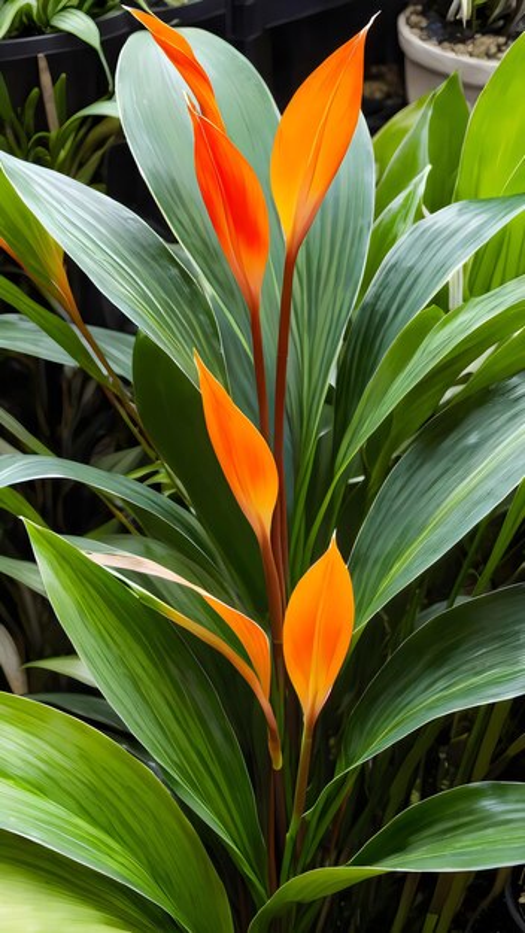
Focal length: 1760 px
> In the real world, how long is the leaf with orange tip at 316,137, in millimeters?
Somewhere around 117 millimeters.
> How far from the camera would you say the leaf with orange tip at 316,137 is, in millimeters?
Estimated at 864 millimeters.
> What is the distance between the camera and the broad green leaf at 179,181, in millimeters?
I'd say 1063 millimeters.
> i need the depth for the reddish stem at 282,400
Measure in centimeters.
I'd say 97.0 centimeters.
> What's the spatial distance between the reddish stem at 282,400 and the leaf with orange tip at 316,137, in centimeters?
Around 16.4 centimeters, point to point.
